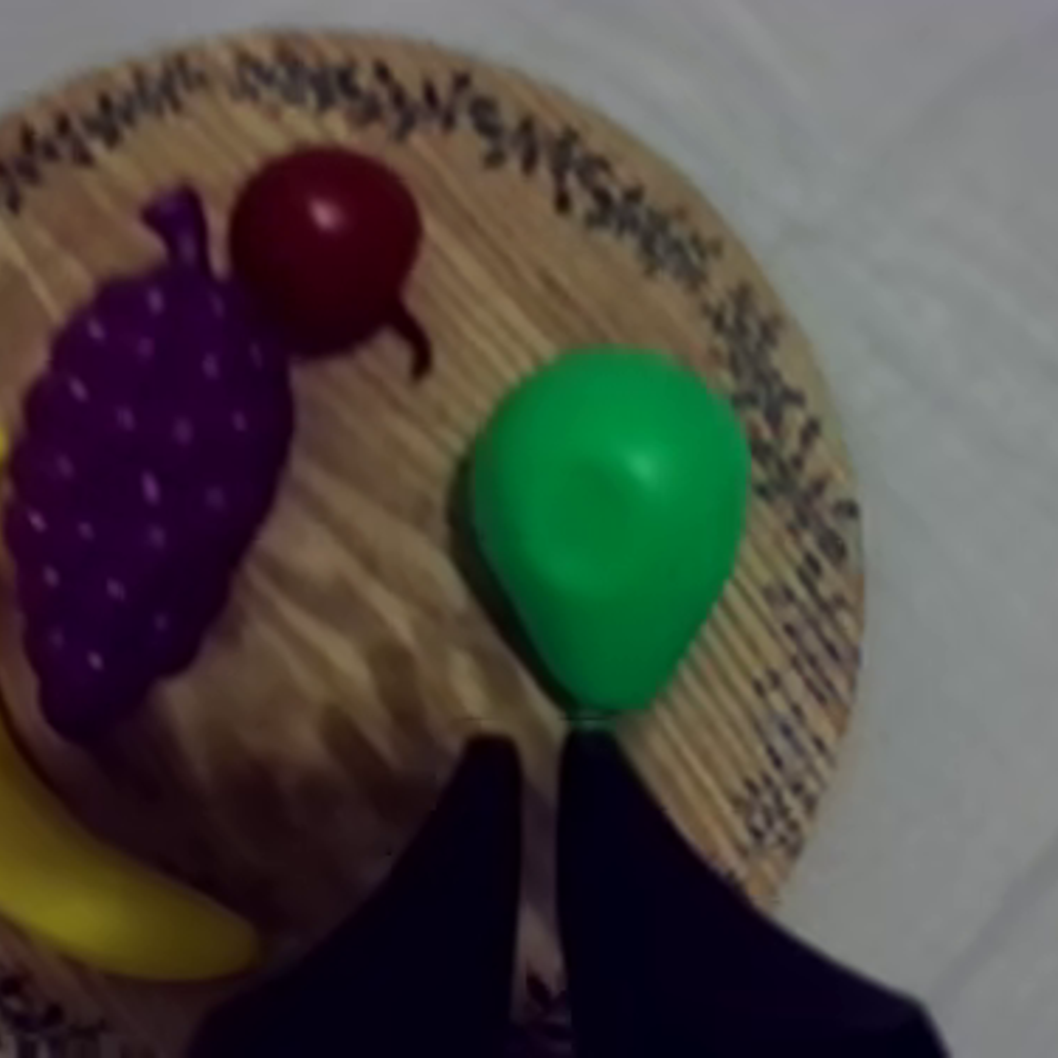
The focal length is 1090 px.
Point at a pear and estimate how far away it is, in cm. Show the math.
Position in the image: (609, 465)
Endpoints: (545, 367), (689, 644)
Size in pixels = sqrt((689 - 545)^2 + (644 - 367)^2) = 312 px
Physical size ≈ 7.2 cm
Distance from the camera = focal length * physical size / size in pixels = 1090 * 7.2 / 312 = 25.2 cm
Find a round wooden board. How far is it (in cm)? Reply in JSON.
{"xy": [265, 783], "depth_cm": 28.0}
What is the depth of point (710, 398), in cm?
24.7
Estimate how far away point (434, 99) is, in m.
0.315
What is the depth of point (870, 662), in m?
0.297
